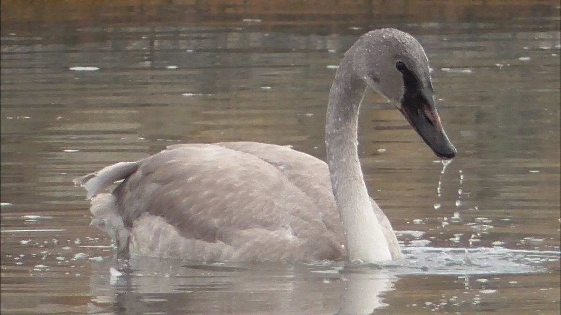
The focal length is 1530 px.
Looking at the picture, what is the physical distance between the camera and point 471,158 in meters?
15.6

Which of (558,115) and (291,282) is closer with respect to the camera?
(291,282)

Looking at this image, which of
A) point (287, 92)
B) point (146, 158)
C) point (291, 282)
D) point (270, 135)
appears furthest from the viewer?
point (287, 92)

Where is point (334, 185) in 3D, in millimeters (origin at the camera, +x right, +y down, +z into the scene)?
(404, 206, 11445)

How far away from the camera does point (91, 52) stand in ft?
99.8

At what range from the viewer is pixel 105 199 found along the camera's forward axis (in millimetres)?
12875

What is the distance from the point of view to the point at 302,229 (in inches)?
445

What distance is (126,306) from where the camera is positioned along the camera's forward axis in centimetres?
1012

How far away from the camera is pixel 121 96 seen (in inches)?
862

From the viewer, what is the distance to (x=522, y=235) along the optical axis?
12.1 meters

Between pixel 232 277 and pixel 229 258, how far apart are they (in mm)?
519

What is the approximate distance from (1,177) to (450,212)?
15.0 ft

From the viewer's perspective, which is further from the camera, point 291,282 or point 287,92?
point 287,92

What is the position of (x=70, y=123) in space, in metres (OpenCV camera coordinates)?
(-2.53, -0.41, 18.47)

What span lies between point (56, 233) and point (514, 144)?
19.2ft

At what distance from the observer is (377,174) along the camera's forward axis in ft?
48.2

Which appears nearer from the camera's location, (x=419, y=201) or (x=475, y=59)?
(x=419, y=201)

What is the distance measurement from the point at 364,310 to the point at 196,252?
7.37 ft

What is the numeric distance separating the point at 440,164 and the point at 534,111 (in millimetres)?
4277

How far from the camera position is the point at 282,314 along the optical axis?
9672 millimetres

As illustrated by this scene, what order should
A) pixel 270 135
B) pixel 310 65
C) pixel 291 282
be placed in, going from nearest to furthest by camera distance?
pixel 291 282, pixel 270 135, pixel 310 65

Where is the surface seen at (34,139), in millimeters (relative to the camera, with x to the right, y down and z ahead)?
(-2770, -206, 17266)

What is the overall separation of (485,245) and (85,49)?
20.1m
